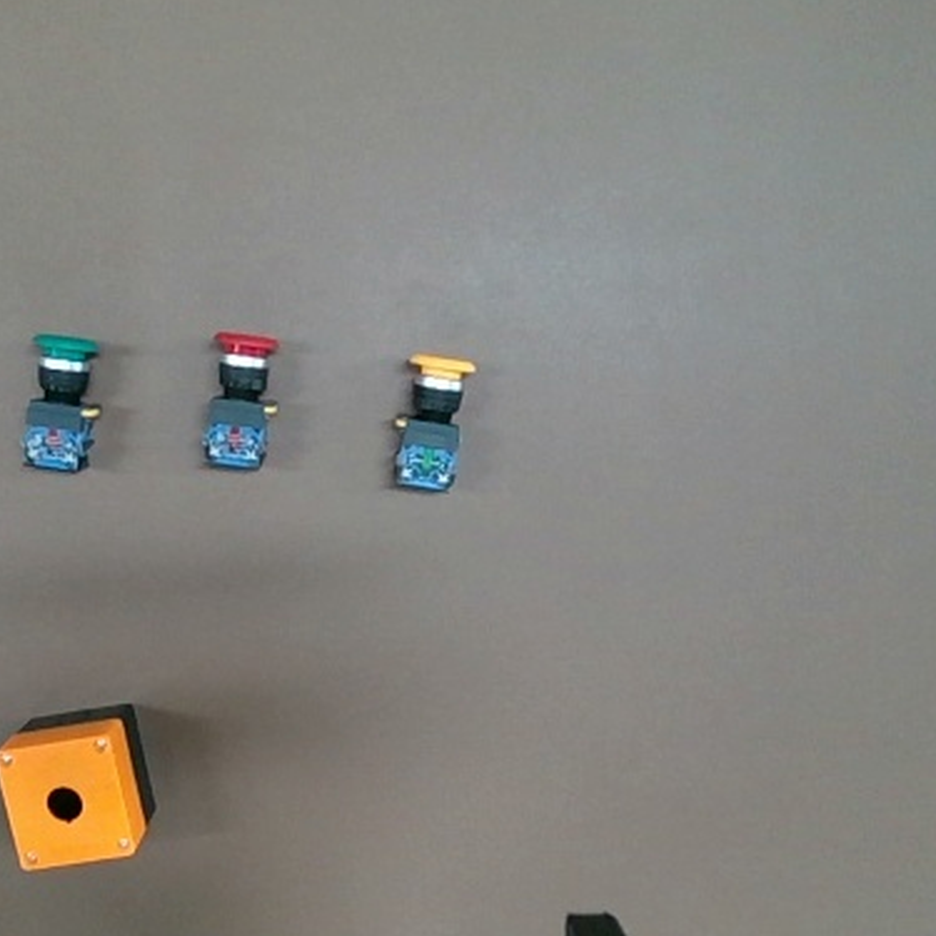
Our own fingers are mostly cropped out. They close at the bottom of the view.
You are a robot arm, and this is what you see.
> Does the red-capped button at (235, 343) appear on the left or right relative to the tool tip? Reply in plain English.
It's left for the red-capped button at (235, 343).
> Is the gripper going to be short of the red-capped button at (235, 343) even after moving 80 cm in the direction it points? Write 1 for yes and 0 for no.
0
